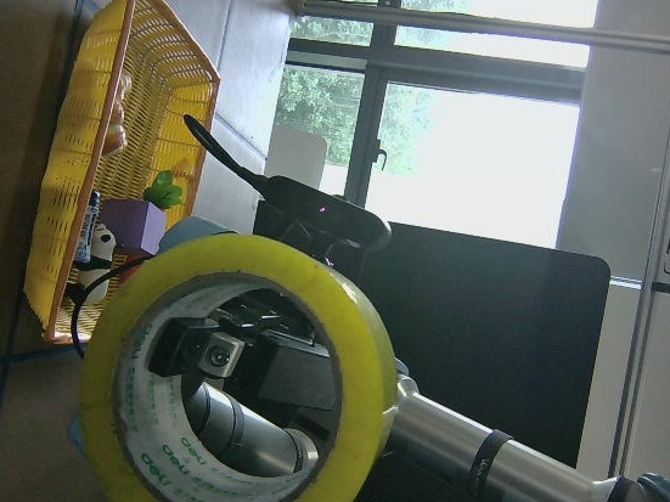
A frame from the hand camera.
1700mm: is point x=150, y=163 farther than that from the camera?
no
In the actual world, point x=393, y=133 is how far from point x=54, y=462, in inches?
87.8in
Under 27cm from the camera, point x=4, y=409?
no
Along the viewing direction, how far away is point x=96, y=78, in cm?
Somewhere near 58.0cm.
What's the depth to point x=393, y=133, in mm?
2674mm, roughly.
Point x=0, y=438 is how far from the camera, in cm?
Maybe 59.0cm.
